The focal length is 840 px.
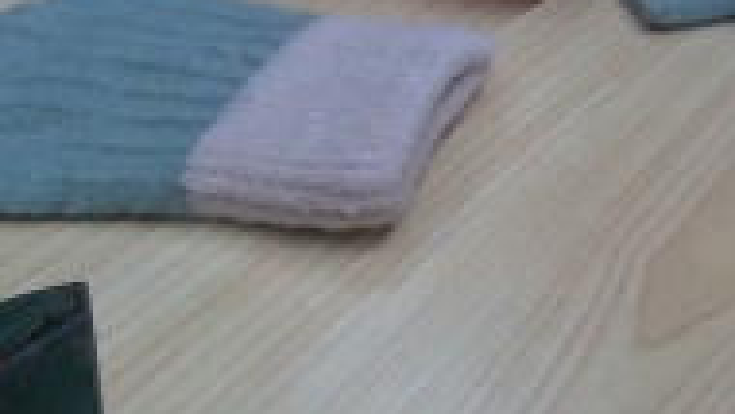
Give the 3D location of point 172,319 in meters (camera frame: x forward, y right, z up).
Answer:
(0.176, -0.040, -0.024)

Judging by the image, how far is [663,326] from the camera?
16.3 centimetres

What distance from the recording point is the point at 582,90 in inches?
9.19

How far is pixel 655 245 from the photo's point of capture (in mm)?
181

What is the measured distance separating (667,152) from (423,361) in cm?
9.0

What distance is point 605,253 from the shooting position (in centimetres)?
18.1

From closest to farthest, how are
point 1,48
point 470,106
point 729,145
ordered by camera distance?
1. point 729,145
2. point 470,106
3. point 1,48

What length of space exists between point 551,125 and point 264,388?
0.107m

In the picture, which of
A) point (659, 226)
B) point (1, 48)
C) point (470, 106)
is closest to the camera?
point (659, 226)

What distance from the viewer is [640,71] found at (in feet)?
0.785

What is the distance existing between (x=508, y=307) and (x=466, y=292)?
10 mm

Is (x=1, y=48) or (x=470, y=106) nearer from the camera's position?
(x=470, y=106)

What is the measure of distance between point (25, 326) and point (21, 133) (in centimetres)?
15.6

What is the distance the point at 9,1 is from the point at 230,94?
134 millimetres

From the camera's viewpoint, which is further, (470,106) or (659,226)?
(470,106)

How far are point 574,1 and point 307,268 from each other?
5.67 inches

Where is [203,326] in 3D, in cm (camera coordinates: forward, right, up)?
(17.4, -3.4, -2.5)

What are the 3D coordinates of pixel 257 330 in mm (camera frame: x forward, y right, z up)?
(172, -22, -26)

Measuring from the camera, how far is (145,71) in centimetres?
23.8

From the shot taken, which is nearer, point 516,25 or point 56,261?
point 56,261

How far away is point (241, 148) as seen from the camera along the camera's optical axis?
19.8 centimetres

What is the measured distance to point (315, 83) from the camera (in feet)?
0.703

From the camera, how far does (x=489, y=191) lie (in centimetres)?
20.2
